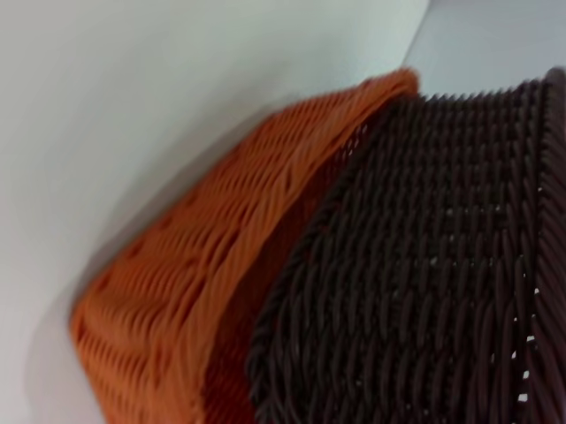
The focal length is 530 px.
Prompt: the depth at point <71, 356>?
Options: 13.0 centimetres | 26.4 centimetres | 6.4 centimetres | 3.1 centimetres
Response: 26.4 centimetres

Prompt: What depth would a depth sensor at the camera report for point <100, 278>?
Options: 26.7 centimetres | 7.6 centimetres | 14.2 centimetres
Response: 26.7 centimetres

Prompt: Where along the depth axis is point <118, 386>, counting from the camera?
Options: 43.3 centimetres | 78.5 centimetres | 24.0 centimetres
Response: 24.0 centimetres

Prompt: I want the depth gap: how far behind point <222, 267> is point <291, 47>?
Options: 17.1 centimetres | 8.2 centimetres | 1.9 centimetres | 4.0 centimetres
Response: 17.1 centimetres

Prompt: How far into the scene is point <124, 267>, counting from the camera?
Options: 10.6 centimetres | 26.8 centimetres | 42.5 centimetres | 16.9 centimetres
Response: 26.8 centimetres

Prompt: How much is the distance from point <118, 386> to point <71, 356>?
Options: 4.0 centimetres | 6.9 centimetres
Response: 4.0 centimetres

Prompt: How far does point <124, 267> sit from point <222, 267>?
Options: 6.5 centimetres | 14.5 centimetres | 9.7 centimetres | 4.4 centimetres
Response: 6.5 centimetres

